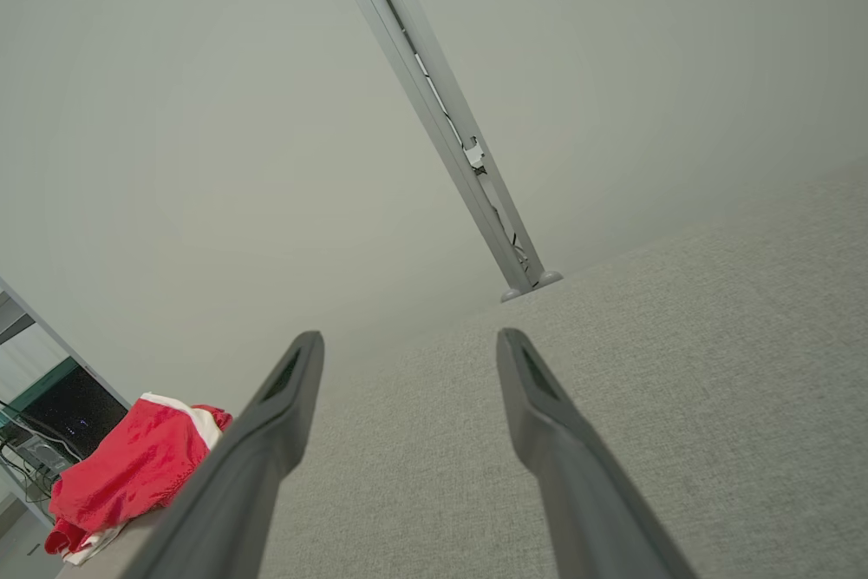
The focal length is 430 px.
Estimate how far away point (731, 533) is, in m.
0.17
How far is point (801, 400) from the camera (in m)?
0.20
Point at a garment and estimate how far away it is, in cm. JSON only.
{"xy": [132, 470], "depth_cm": 49.1}
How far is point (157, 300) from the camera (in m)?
0.88
